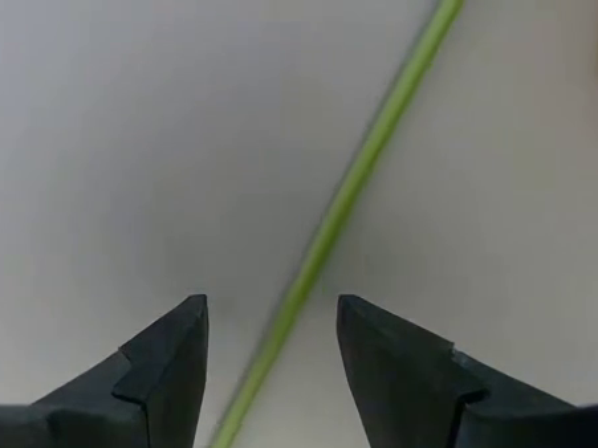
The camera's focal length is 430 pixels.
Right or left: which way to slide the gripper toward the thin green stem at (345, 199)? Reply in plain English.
In the photo, the thin green stem at (345, 199) is found to the right of the gripper.
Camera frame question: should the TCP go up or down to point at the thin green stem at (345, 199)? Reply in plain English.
Per the wrist feed, pointing the jaws at the thin green stem at (345, 199) needs a move up.
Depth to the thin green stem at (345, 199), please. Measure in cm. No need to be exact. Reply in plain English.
The thin green stem at (345, 199) sits 10 centimeters from the camera.
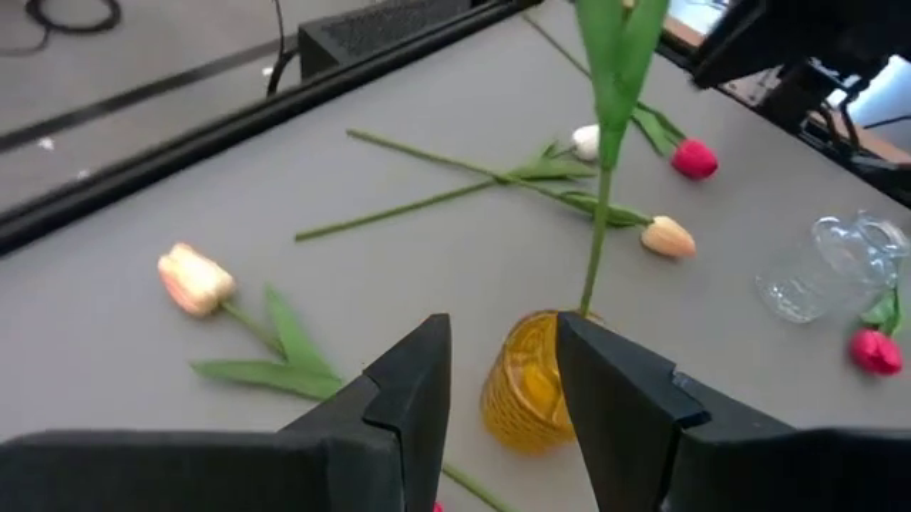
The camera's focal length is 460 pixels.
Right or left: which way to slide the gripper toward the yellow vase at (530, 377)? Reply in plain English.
In the photo, the yellow vase at (530, 377) is found to the right of the gripper.
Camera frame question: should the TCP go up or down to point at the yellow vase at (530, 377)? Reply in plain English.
Per the wrist feed, pointing the jaws at the yellow vase at (530, 377) needs a move down.
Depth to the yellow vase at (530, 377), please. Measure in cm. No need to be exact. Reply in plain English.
The yellow vase at (530, 377) sits 25 centimeters from the camera.
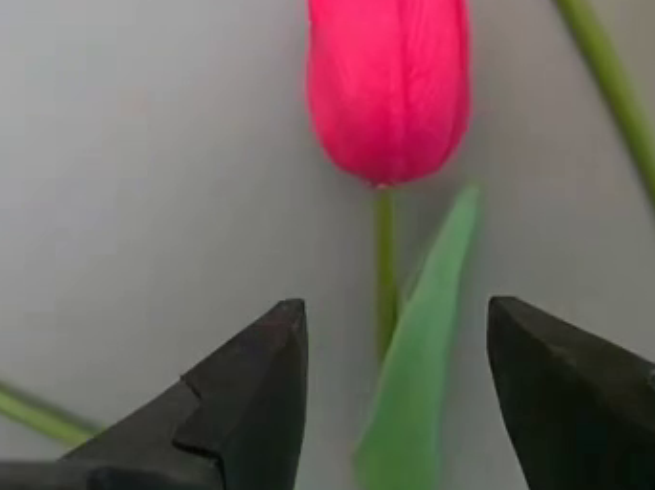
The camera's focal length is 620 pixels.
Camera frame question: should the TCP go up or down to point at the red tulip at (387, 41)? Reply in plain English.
Per the wrist feed, pointing the jaws at the red tulip at (387, 41) needs a move up.
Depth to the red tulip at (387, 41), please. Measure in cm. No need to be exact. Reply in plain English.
The red tulip at (387, 41) sits 10 centimeters from the camera.
